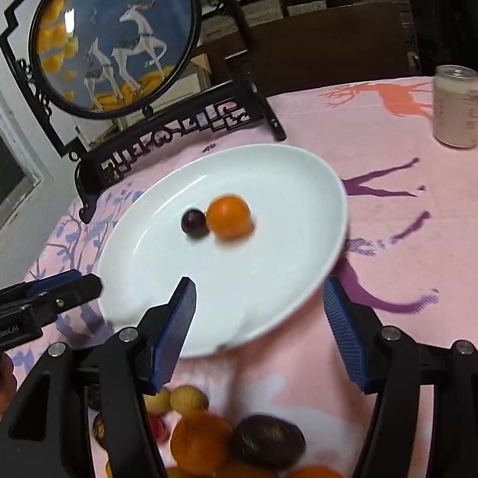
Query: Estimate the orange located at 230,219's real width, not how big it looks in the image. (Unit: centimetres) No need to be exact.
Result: Probably around 4 cm.
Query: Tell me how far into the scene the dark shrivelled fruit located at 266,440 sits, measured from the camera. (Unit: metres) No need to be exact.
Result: 0.10 m.
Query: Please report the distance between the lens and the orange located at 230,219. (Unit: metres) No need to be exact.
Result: About 0.23 m from the camera.
